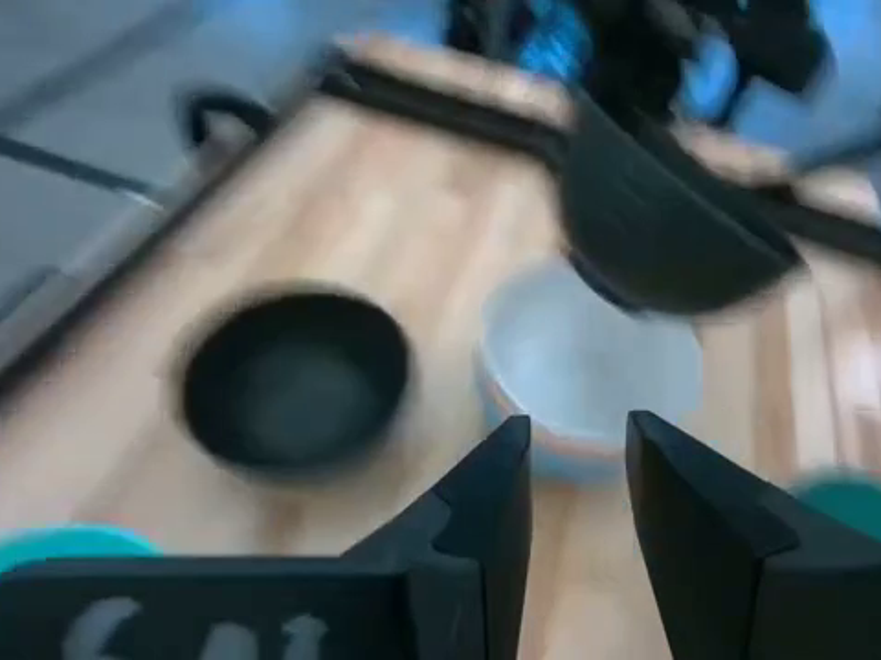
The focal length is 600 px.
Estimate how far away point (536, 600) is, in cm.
39.3
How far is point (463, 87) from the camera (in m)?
0.793
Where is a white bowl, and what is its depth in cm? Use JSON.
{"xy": [582, 363], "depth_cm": 43.9}
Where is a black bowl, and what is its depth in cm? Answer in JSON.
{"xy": [298, 369], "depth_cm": 44.3}
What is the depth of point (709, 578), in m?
0.070
